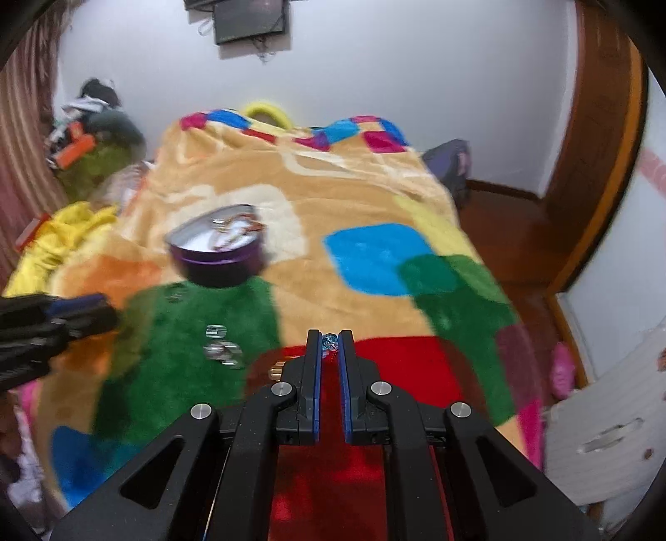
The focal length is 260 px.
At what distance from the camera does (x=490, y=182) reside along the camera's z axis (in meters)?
1.49

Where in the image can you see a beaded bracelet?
[330,342]

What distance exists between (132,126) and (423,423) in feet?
6.58

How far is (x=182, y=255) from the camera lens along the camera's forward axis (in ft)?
0.66

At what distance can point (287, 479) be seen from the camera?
0.11m

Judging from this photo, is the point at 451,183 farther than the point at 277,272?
Yes

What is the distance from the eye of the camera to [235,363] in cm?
15.7

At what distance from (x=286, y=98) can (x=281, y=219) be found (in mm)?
1316

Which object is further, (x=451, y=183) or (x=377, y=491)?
(x=451, y=183)

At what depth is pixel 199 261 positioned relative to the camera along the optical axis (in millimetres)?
196

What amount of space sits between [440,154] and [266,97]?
1.03 metres

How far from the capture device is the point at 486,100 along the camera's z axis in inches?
41.71

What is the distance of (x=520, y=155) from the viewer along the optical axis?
50.61 inches

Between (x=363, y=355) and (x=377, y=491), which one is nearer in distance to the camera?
(x=377, y=491)

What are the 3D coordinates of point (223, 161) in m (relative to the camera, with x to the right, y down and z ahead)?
(-0.164, -0.185, 0.366)

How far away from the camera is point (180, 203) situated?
328mm

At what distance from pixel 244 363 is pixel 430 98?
1.59m

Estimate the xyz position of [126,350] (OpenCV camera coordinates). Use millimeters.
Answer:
(-160, 61, 156)
